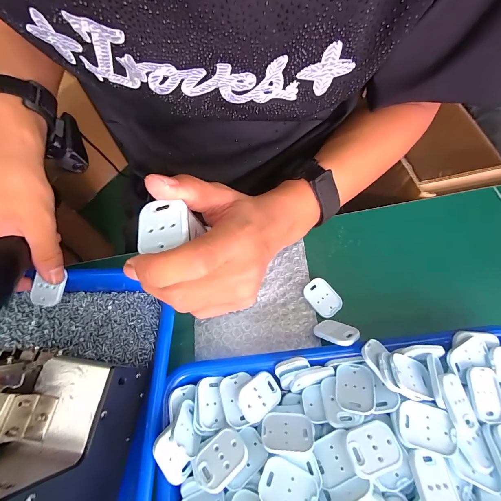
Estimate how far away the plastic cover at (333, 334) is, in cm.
26.6
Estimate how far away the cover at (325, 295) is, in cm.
29.4
